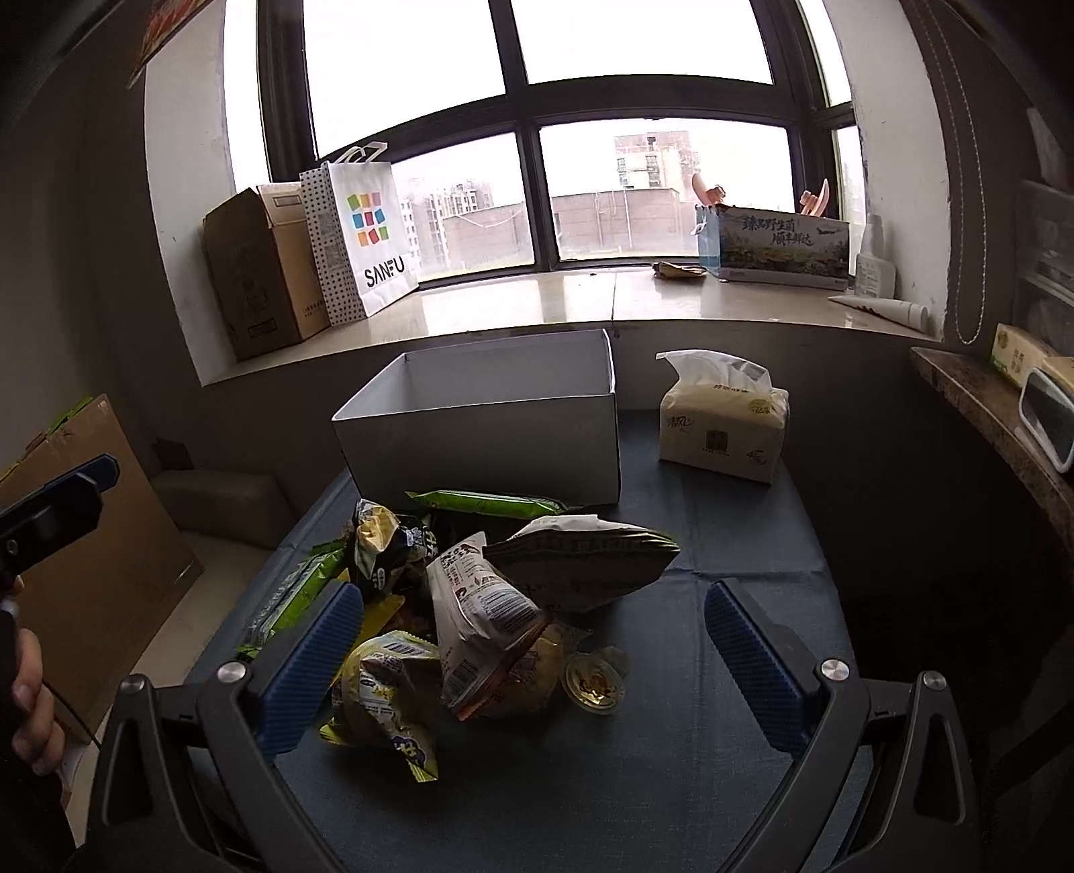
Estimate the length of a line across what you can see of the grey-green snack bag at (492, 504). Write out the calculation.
Actual size ≈ 13.7 cm
Edge pixels: (410, 497), (567, 512)
Size in pixels = √((567 − 410)² + (512 − 497)²) = 158 px
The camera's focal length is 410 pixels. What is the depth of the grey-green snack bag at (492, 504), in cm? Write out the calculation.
Distance from the camera = focal length × actual size / size in pixels = 410 × 13.7 / 158 = 35.6 cm
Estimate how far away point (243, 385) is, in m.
0.702
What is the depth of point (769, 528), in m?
0.338
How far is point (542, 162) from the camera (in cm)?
83.7
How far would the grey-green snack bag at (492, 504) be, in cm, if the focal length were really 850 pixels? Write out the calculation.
Distance from the camera = focal length × actual size / size in pixels = 850 × 13.7 / 158 = 73.7 cm
